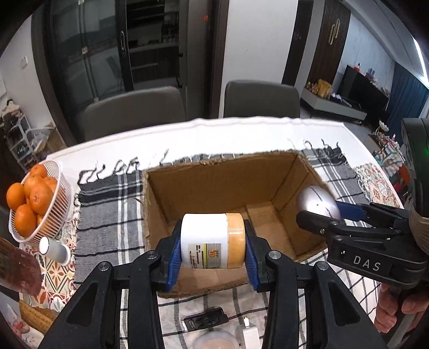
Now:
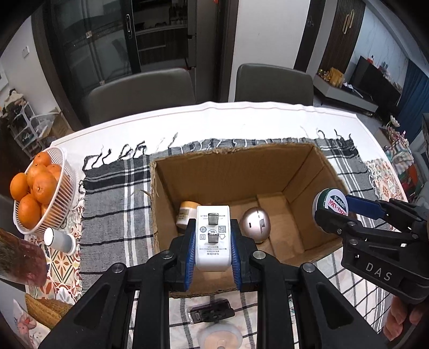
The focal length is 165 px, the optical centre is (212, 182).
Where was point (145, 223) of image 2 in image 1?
[138, 235]
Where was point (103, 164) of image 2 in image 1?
[98, 178]
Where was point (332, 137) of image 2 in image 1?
[319, 147]
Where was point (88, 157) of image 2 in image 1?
[83, 172]
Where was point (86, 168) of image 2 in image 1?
[81, 182]
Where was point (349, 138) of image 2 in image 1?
[336, 146]
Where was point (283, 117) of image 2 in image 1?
[270, 130]
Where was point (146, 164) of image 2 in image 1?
[139, 179]
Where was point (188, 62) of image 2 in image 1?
[179, 80]
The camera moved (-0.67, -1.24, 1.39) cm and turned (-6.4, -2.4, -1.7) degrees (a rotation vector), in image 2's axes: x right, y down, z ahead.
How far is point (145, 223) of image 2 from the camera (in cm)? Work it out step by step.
Same point in image 1: (138, 235)
Lens distortion: too large to triangulate
Depth: about 29.1 cm
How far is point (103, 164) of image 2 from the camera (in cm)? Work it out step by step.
Same point in image 1: (98, 178)
Lens distortion: too large to triangulate
Depth: about 35.8 cm
